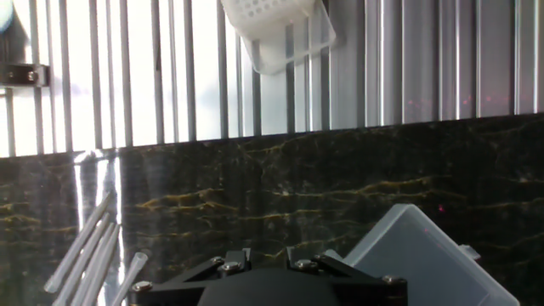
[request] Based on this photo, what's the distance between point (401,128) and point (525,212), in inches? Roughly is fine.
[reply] About 6 inches apart.
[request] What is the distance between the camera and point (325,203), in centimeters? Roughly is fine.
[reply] Roughly 44 centimeters from the viewpoint.
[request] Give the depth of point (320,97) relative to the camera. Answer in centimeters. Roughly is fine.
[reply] Maybe 44 centimeters.
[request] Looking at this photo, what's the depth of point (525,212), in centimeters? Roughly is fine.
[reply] Maybe 42 centimeters.
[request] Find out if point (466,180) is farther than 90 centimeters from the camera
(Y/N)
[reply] N
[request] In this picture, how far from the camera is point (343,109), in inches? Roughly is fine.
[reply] Looks like 17 inches.
